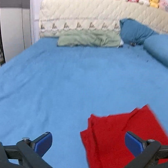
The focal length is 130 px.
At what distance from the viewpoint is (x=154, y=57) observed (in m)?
1.01

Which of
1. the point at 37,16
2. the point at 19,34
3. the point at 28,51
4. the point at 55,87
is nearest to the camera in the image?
the point at 55,87

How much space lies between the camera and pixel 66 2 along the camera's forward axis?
1.43m

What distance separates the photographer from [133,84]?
0.58 m

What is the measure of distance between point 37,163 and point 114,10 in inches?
68.36

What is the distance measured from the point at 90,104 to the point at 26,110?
0.22 meters

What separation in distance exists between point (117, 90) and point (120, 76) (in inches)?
5.72

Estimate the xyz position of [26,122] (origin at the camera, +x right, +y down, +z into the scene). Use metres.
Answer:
(-0.172, 0.108, 0.358)

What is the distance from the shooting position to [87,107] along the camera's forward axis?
0.42m

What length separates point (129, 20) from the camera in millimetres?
1434

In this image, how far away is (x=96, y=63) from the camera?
0.80 meters

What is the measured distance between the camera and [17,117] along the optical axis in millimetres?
376

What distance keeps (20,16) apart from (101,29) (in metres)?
0.96

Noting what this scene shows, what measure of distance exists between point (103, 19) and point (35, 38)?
0.93 metres

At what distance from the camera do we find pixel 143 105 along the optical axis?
0.44 meters

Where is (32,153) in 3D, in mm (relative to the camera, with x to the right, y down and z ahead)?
(-35, 44, 74)

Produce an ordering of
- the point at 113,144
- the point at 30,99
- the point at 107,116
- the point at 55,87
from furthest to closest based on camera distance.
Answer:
the point at 55,87, the point at 30,99, the point at 107,116, the point at 113,144

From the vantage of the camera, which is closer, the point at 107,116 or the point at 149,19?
the point at 107,116

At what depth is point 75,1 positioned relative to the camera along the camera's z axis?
1.43 metres

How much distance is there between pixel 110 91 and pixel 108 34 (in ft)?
3.06

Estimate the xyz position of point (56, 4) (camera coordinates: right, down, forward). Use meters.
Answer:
(-0.347, -1.009, 1.441)

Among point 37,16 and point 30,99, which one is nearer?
point 30,99

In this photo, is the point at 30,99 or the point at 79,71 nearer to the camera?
the point at 30,99
